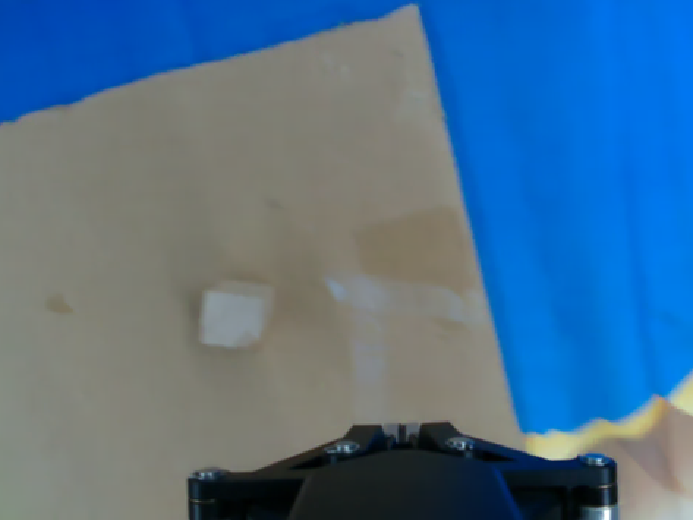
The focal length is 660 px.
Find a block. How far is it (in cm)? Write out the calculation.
Position in the image: (236, 301)
Edges: (201, 314), (268, 314)
Apparent size = 268 − 201 = 67 px
Actual size ≈ 3.9 cm
Depth = focal length × actual size / apparent size = 660 × 3.9 / 67 = 38.4 cm
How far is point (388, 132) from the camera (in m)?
0.369
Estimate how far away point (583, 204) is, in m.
0.382
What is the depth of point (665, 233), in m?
0.386
